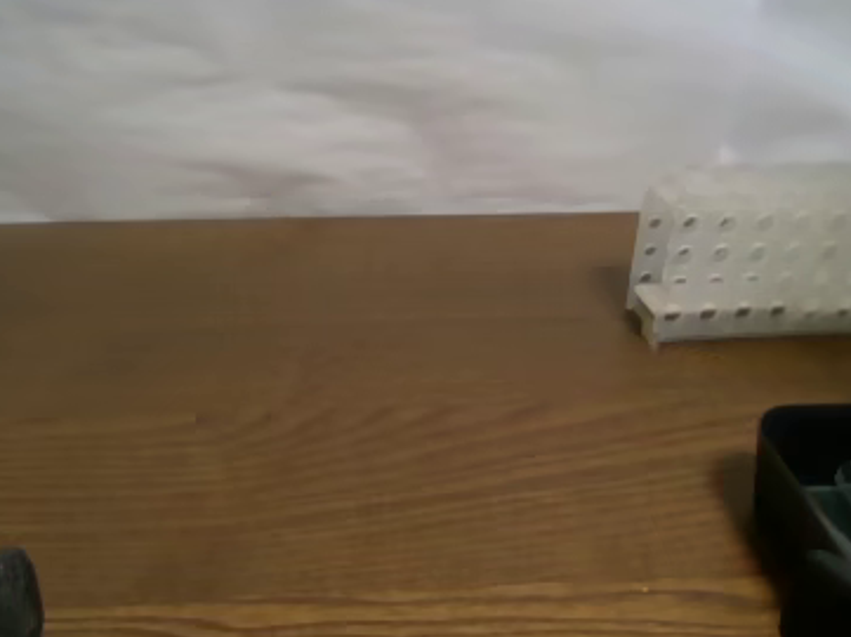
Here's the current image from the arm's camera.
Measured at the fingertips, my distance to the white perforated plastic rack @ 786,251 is 424 millimetres.
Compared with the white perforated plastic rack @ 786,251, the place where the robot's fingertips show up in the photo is lower.
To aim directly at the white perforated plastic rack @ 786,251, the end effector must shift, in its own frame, down.
